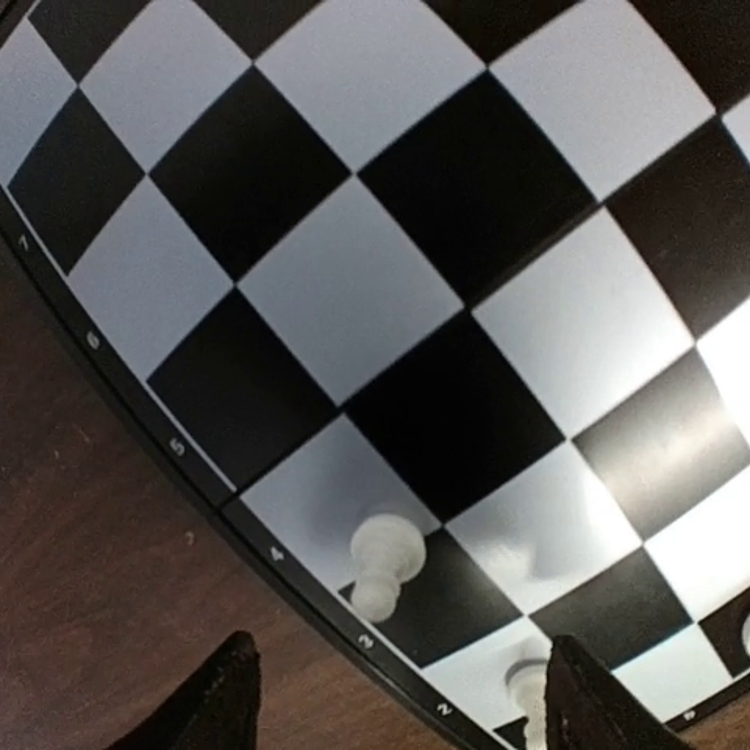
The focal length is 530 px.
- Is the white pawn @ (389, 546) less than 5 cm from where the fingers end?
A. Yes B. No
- A. Yes
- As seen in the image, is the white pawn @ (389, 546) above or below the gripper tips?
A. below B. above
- B. above
